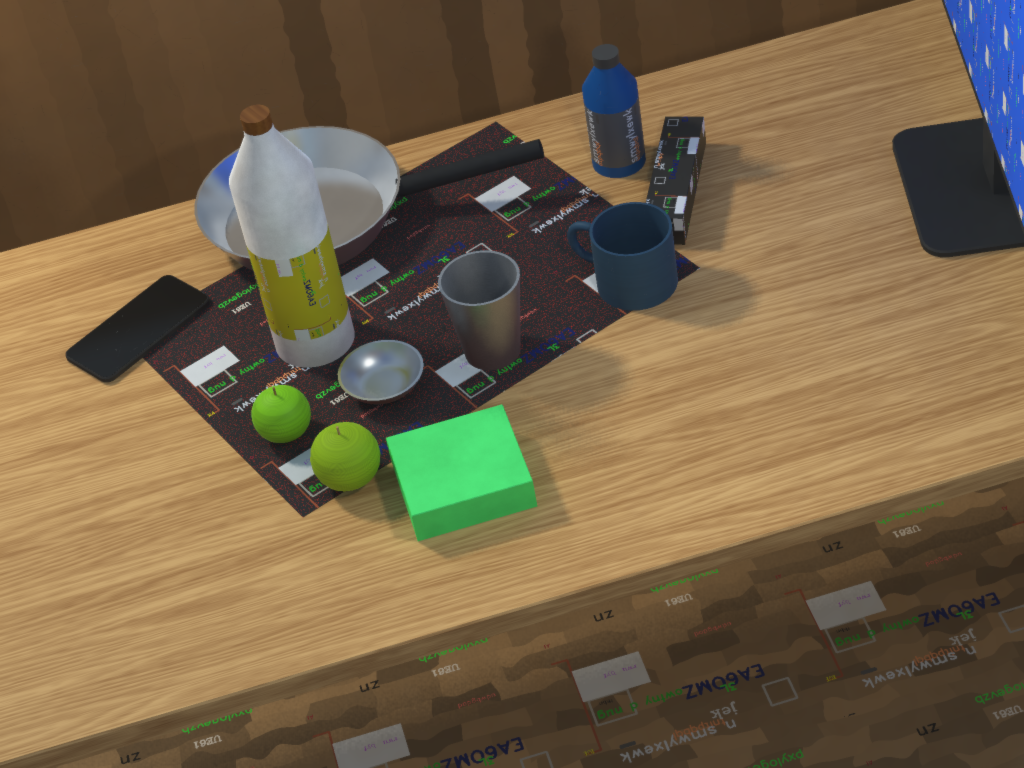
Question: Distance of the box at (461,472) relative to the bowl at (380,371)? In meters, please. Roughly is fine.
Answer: About 0.2 m.

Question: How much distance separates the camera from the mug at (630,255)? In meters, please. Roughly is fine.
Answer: About 2.4 m.

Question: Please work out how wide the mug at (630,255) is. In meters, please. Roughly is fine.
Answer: About 0.1 m.

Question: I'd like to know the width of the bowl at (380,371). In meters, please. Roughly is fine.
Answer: About 0.1 m.

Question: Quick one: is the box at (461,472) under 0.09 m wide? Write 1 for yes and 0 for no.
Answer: 0

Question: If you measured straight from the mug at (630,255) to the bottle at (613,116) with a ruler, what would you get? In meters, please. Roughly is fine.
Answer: About 0.2 m.

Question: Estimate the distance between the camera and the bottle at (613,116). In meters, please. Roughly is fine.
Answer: About 2.5 m.

